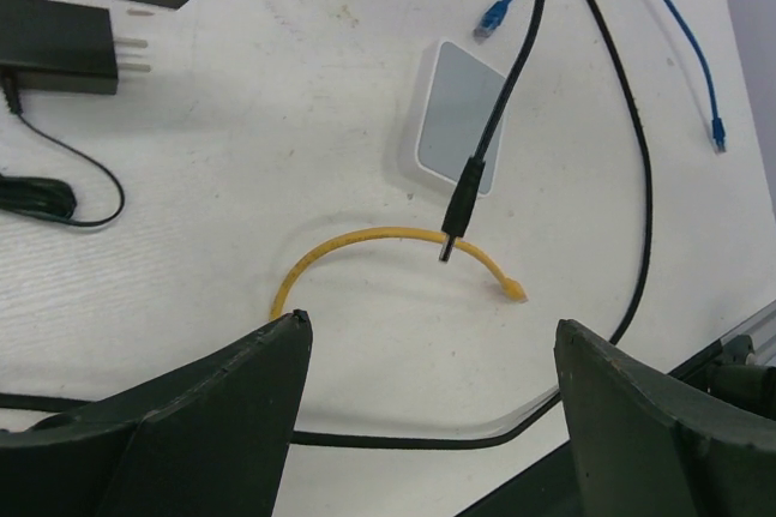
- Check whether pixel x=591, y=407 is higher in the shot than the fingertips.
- No.
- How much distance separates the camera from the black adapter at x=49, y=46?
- It's about 22.8 cm away.
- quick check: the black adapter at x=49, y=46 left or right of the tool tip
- My answer: left.
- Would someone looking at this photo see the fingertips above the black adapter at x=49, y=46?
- No.
